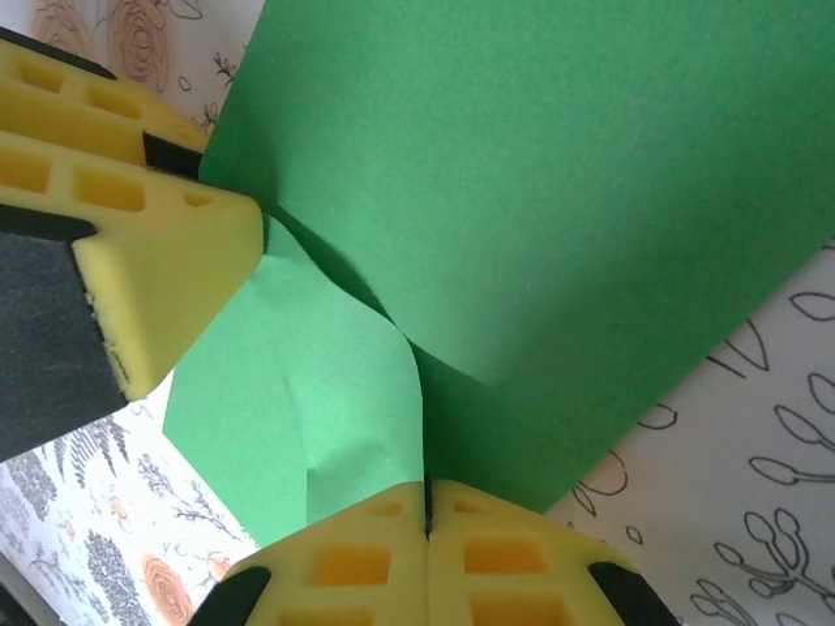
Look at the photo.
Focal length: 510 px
**How far sideways must you move the gripper to be aligned with the green paper at (282, 416), in m? Leave out the unit. Count right as positive.**
-0.035

**how far forward must the claw go to be level with the green paper at (282, 416)
[m] Leave out the unit.**
0.032

